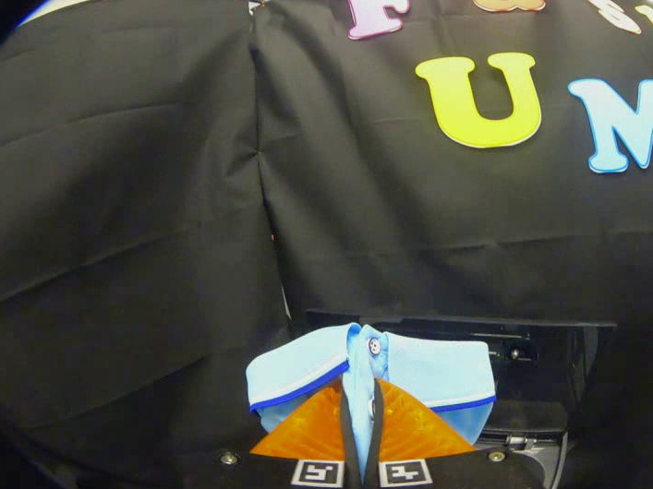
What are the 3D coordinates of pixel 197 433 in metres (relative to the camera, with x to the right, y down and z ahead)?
(-0.370, 0.559, 0.596)

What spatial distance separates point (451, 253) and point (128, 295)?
2.609 ft

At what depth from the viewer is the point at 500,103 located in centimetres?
60.2

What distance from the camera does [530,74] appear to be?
53.4 cm

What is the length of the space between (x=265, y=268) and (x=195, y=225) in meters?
0.229

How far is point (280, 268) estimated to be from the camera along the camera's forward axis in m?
0.863

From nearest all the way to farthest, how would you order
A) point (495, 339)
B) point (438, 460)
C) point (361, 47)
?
1. point (438, 460)
2. point (495, 339)
3. point (361, 47)

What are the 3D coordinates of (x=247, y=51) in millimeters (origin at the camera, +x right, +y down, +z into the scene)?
(-286, -723, 772)

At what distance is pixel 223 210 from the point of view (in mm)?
727

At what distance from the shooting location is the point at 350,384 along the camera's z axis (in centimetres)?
12.6

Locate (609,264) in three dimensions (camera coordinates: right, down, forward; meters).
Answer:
(0.735, 0.052, 0.534)

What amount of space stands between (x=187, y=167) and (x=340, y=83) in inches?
19.04

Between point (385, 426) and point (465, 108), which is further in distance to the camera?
point (465, 108)

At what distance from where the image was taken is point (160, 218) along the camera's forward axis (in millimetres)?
617

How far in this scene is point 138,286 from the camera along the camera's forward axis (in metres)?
0.571

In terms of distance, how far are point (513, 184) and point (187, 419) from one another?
108.2cm

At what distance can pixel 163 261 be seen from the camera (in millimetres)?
617

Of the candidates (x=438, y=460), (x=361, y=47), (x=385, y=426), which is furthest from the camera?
(x=361, y=47)

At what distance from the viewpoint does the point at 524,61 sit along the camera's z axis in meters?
0.528

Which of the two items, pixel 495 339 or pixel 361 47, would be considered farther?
pixel 361 47

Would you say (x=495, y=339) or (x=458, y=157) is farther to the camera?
(x=458, y=157)

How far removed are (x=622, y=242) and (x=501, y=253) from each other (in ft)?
1.190

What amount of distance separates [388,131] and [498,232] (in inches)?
16.40
